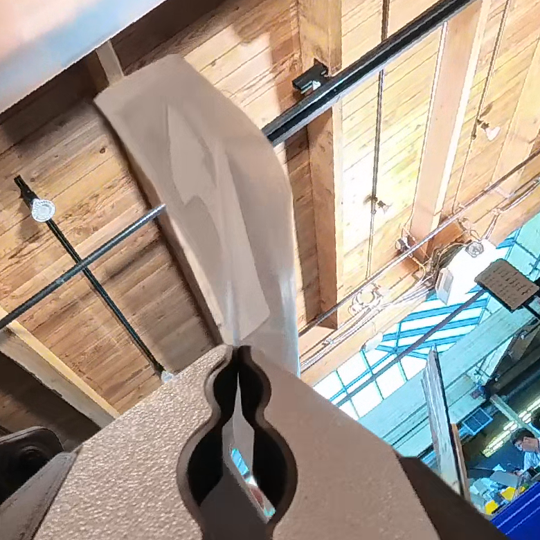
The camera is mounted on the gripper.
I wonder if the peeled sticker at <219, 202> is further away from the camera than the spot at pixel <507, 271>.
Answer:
no
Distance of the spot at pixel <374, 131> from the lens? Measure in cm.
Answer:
Maybe 478.8 cm.
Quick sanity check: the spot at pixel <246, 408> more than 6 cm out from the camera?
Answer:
yes
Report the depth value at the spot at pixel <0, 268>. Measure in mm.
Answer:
About 3212 mm from the camera.
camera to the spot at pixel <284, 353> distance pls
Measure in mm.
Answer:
Roughly 141 mm from the viewpoint.
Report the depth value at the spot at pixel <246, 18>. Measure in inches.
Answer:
I'd say 133.3 in.
